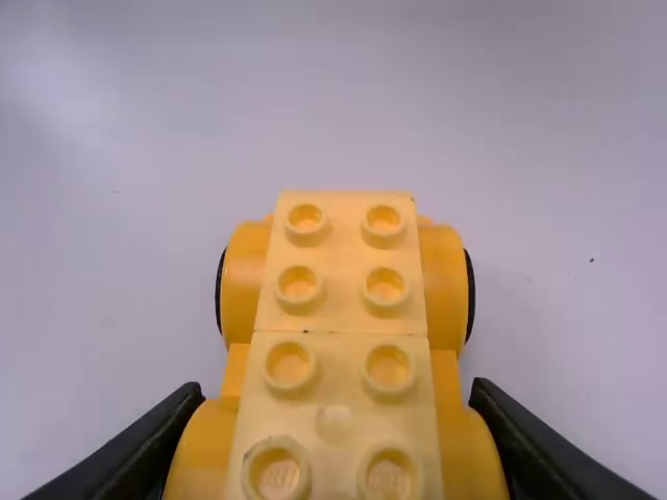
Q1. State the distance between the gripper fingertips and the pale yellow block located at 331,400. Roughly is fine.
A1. 0.03 m.

